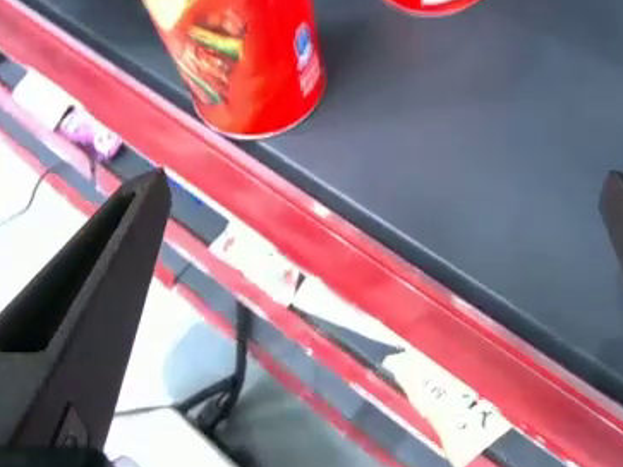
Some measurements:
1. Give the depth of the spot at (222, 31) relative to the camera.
Approx. 19.4 centimetres
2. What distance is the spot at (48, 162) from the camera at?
Approx. 133.0 centimetres
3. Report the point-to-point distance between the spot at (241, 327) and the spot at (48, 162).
Approx. 65.0 centimetres
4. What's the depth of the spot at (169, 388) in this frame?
Approx. 113.9 centimetres
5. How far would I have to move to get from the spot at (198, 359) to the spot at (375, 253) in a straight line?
Approx. 97.9 centimetres
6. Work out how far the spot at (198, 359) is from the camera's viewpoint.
Approx. 114.1 centimetres
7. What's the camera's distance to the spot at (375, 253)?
Approx. 22.6 centimetres
